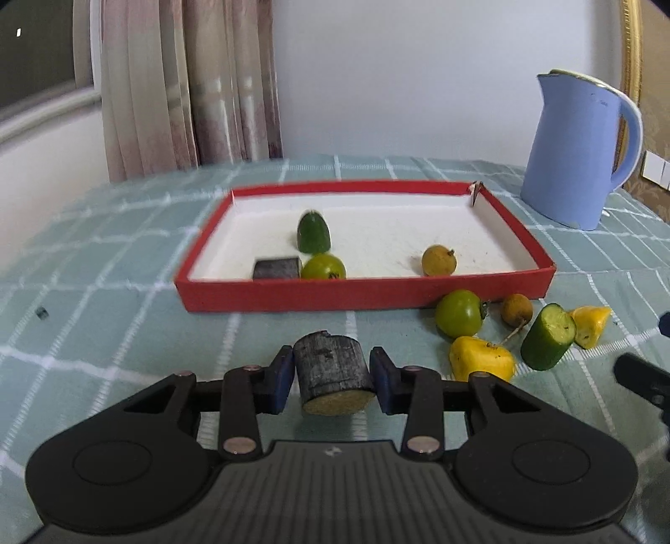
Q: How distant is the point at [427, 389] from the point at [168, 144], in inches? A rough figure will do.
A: 34 inches
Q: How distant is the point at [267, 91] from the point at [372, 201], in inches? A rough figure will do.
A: 38 inches
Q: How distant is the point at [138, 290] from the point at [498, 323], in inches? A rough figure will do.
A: 13 inches
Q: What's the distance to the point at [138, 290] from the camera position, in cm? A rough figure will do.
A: 26 centimeters
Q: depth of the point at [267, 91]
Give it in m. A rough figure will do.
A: 1.05 meters
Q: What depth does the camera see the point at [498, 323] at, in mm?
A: 222 millimeters
